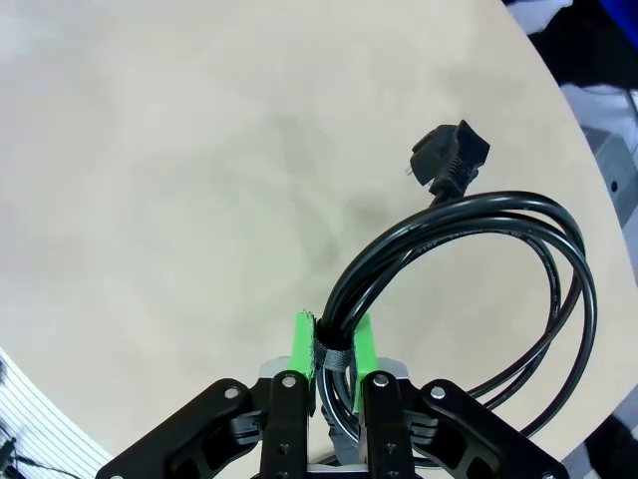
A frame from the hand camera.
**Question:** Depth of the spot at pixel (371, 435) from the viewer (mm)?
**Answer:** About 81 mm

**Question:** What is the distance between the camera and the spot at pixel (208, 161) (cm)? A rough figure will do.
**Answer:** About 25 cm

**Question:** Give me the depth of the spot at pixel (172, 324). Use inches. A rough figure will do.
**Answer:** About 11 in

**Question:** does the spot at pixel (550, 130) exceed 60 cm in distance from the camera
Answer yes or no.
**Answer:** No

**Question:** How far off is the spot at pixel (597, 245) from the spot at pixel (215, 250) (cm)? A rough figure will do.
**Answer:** About 36 cm

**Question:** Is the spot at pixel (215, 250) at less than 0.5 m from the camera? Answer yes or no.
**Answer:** Yes

